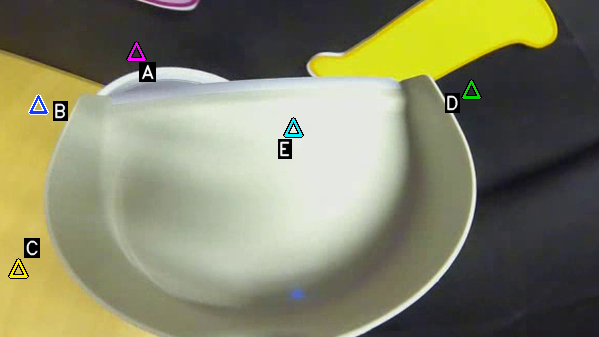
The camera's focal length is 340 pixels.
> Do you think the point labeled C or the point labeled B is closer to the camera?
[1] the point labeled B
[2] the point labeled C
2
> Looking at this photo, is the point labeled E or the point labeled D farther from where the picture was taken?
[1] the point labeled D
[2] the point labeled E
1
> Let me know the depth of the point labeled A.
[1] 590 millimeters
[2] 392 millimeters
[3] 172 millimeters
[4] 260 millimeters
2
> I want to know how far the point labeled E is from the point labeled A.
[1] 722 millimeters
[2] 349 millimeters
2
